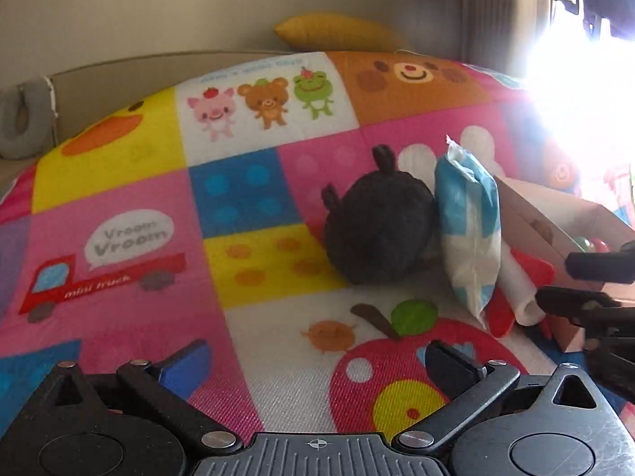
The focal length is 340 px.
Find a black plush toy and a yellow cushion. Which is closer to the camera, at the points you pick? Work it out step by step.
Black plush toy: pixel (379, 229), depth ≈ 21.7 cm
Yellow cushion: pixel (314, 31), depth ≈ 76.4 cm
Depths: 21.7 < 76.4
Answer: black plush toy
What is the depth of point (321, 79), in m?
0.354
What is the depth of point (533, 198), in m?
0.325
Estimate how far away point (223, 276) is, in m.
0.238
